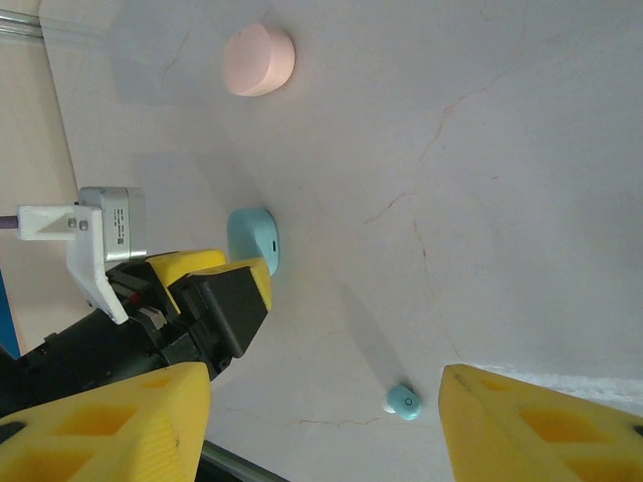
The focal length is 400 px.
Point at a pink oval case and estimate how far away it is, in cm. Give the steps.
Position in the image: (258, 61)
Edges: (259, 23), (259, 95)
Span in the image = 95 - 23 = 72 px
Actual span ≈ 4.5 cm
Depth = focal length * actual span / span in the image = 400 * 4.5 / 72 = 25.0 cm
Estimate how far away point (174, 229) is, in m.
0.441
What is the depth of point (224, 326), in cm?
23.5
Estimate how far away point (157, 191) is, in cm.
45.7
